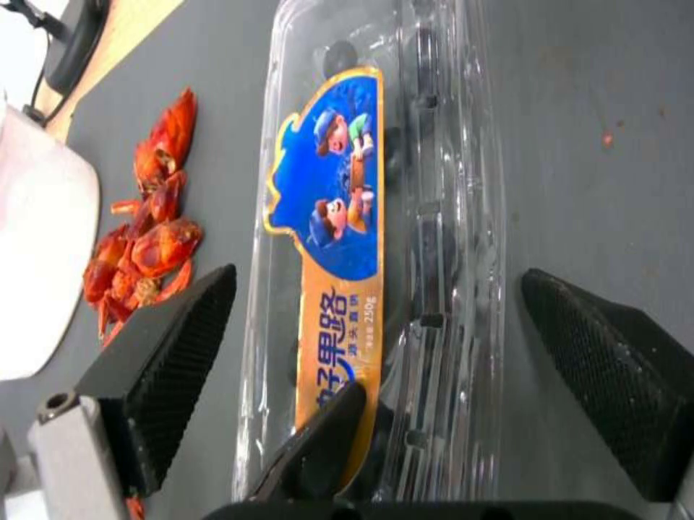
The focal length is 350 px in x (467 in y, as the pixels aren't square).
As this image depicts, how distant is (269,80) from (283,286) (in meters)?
0.12

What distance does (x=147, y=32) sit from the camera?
0.41 meters

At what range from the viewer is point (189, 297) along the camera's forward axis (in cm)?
9.6

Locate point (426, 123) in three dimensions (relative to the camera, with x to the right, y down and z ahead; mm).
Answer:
(37, -49, 162)

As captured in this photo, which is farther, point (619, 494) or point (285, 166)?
point (285, 166)

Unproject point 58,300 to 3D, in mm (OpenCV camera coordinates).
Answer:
(-274, 26, 332)

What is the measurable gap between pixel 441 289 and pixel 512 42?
0.290 ft

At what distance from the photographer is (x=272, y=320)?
7.73 inches

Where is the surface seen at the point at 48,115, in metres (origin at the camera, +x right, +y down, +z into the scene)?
(-0.496, -0.186, 0.579)

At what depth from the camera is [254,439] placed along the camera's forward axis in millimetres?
184

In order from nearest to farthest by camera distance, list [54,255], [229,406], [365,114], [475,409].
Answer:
[475,409], [365,114], [229,406], [54,255]

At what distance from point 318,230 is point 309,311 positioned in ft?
0.09

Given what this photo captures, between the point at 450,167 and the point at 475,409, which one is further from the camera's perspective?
the point at 450,167

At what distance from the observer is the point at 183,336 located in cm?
8.6

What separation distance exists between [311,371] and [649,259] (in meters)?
0.12

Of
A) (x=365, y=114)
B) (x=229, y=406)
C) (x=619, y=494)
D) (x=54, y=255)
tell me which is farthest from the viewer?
(x=54, y=255)

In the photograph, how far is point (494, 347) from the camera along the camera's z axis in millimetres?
129

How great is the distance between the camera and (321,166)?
0.503ft

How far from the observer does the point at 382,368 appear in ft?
0.48

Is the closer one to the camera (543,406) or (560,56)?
(543,406)

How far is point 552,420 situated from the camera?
0.12 m

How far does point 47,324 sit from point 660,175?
450mm
